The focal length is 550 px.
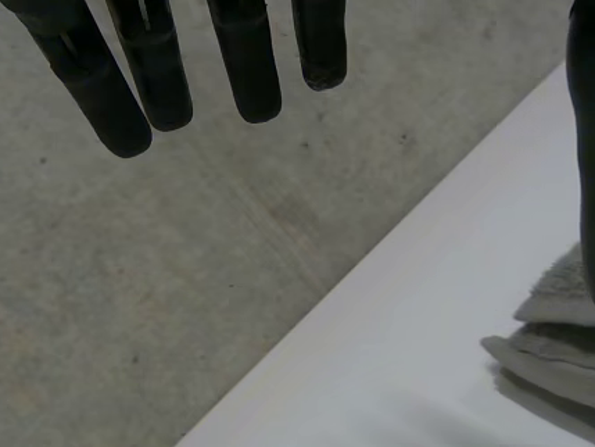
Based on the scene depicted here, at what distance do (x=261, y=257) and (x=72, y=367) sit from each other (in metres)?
0.231

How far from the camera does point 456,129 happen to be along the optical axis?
72.6 cm

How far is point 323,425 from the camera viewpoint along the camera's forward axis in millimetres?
404

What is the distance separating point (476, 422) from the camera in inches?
11.84

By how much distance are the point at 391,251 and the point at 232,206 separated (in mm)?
190

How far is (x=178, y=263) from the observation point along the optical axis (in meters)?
0.606

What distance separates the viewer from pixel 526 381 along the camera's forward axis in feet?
0.994

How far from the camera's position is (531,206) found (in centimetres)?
48.9

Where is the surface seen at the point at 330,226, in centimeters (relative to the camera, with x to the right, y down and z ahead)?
(4.1, 0.5, 66.4)

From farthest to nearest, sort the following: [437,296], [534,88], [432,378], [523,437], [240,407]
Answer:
[534,88] → [240,407] → [437,296] → [432,378] → [523,437]

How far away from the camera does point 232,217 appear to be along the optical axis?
2.058 ft

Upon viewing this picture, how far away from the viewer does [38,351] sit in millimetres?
559

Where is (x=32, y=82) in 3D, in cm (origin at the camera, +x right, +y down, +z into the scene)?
(-26.9, -14.3, 57.1)

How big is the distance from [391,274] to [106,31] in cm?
39.7

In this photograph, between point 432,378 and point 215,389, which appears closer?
point 432,378

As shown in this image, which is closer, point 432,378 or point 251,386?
point 432,378

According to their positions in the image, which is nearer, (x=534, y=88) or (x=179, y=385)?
(x=179, y=385)

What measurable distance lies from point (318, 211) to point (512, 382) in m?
0.380

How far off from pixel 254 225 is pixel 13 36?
0.311 metres

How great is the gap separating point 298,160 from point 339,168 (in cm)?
5.2

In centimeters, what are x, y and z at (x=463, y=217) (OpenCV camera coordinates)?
(17.5, -0.6, 56.5)

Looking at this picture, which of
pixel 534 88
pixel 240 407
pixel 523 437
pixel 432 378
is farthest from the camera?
pixel 534 88

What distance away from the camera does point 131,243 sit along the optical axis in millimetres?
592
